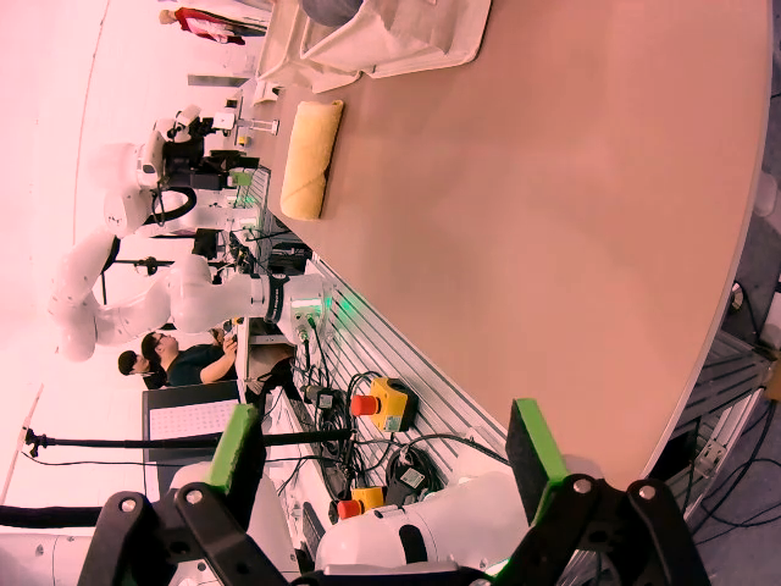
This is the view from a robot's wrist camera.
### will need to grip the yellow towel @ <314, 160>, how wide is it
77 mm

